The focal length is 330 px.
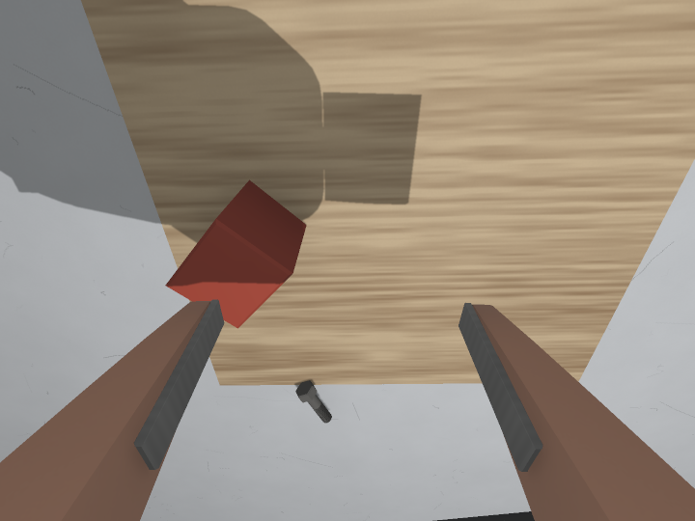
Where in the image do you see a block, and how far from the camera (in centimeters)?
(242,256), 12.4 centimeters

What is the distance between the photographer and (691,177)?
0.154 metres

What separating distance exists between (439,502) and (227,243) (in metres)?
0.354

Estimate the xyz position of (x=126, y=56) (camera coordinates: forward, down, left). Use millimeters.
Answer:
(131, -82, 89)

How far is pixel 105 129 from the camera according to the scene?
146 millimetres

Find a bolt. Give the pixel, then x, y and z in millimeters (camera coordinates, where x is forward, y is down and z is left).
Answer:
(309, 396), at (223, 93, 26)

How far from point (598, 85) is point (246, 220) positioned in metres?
0.154

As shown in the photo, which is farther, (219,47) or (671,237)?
(671,237)

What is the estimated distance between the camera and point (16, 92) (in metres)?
0.138

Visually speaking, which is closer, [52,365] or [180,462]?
[52,365]

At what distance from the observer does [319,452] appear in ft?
0.932

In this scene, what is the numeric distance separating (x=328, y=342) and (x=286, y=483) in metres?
0.197

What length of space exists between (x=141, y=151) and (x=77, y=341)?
149 millimetres

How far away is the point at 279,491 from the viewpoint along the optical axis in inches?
12.68

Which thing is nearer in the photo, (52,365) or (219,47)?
(219,47)

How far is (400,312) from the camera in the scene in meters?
0.199

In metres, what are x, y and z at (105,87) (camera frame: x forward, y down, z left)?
(0.137, -0.073, 0.102)

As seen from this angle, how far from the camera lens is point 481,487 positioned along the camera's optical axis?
313 millimetres

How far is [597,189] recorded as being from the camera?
0.514 ft
